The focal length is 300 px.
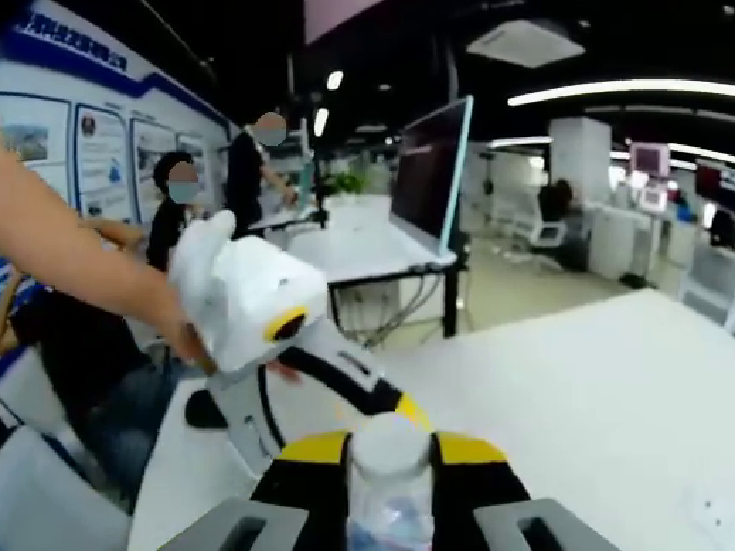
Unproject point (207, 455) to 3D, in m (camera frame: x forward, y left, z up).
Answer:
(0.276, 0.198, -0.210)

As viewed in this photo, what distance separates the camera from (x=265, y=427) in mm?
160

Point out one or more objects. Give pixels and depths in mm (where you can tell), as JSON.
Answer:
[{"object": "cap", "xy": [390, 445], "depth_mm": 103}, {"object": "bottle", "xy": [394, 529]}, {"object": "monitor", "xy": [429, 176], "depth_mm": 486}]

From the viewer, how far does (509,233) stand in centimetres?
309.5

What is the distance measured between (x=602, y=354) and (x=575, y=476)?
0.884 ft

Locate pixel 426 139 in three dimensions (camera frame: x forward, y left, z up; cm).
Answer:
(51.4, -10.7, 25.7)

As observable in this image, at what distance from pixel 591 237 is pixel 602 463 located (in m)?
3.454

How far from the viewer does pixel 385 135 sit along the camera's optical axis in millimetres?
4959

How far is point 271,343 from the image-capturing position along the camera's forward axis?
0.146 meters

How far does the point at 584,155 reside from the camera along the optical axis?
156.81 inches

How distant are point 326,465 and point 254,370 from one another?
3.98 inches

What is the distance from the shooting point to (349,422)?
33.1 cm

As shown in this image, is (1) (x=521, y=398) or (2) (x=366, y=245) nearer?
(1) (x=521, y=398)

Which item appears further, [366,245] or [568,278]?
[568,278]

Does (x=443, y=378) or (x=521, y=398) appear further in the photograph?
(x=443, y=378)

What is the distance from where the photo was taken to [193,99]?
296.7cm

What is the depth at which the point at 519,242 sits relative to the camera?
122.59 inches

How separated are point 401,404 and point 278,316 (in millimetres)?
117
